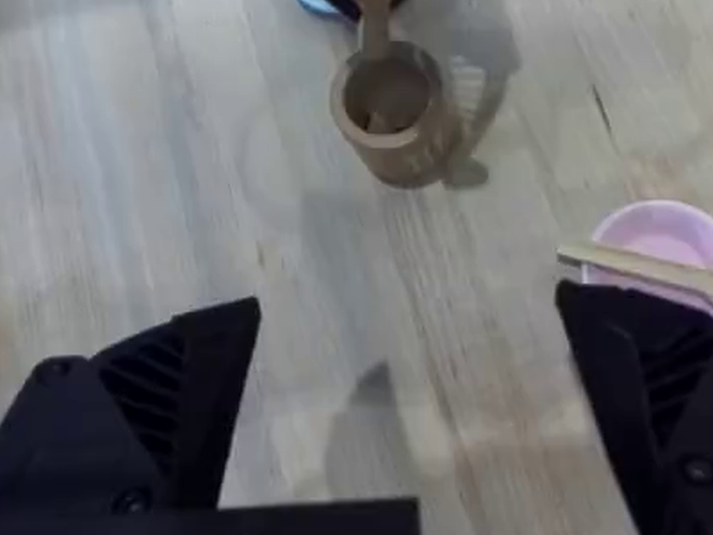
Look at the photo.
How far off is the surface at (118, 277) from whoever took this picture in centimetres? Digits only. 39.6
From where this photo was taken, how far away is the surface at (589, 336) in centimetres? Digits only. 15.0
Is the camera closer to the surface at (198, 91) than to the surface at (22, 434)? no
What distance is the surface at (321, 238) from the camera at in centimetres? Digits only. 37.3
